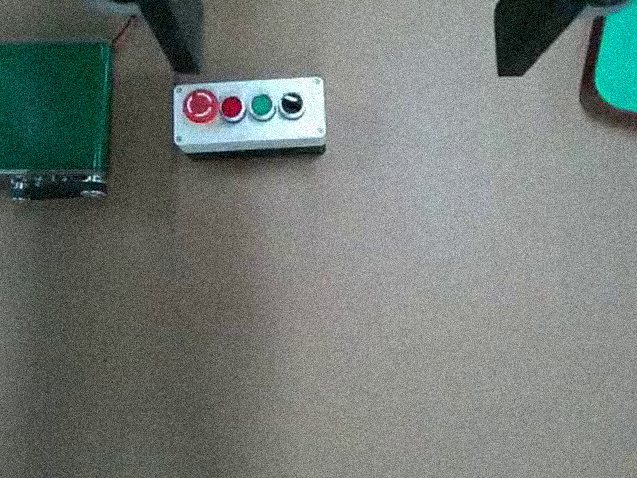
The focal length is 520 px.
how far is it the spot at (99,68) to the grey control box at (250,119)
Roughly 0.189 metres.
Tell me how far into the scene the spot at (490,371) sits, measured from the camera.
Roughly 0.605 metres.
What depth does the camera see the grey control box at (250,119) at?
Roughly 0.575 metres.
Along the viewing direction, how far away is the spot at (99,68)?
Roughly 0.592 metres.
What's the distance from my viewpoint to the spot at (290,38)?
Roughly 0.660 metres.
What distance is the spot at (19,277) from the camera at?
Roughly 0.627 metres.
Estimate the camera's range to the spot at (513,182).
Roughly 0.632 metres.
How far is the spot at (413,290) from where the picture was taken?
Roughly 0.618 metres.
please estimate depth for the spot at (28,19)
Roughly 0.668 metres.
